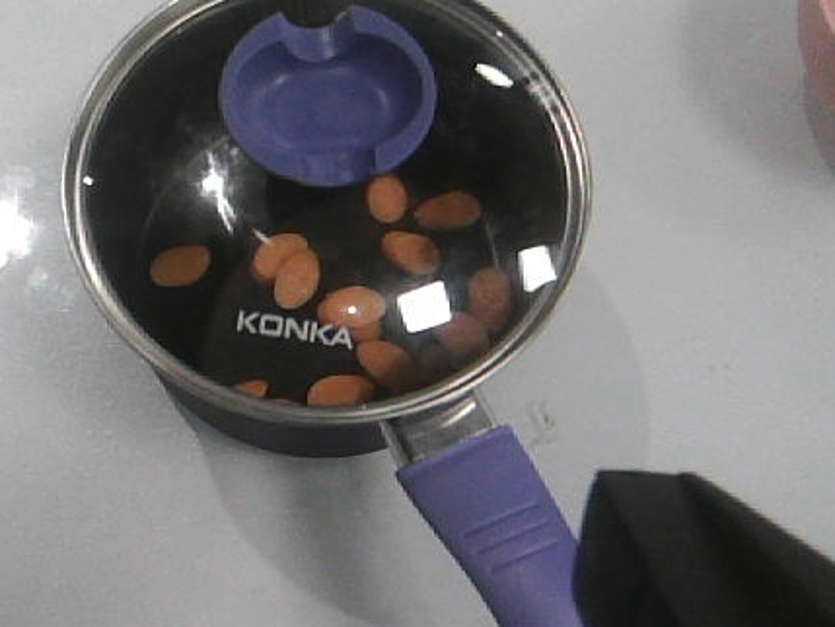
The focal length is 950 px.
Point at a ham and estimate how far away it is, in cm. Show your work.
Pixel: (359, 306)
Edges: (320, 305), (386, 305)
Size in the image = 386 - 320 = 66 px
True size ≈ 2.6 cm
Depth = focal length * true size / size in the image = 950 * 2.6 / 66 = 37.4 cm
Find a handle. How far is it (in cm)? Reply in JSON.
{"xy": [510, 538], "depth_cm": 26.6}
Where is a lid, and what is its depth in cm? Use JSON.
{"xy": [162, 178], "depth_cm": 38.7}
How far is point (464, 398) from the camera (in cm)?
29.5
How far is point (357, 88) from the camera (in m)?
0.275
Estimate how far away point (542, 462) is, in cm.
36.7
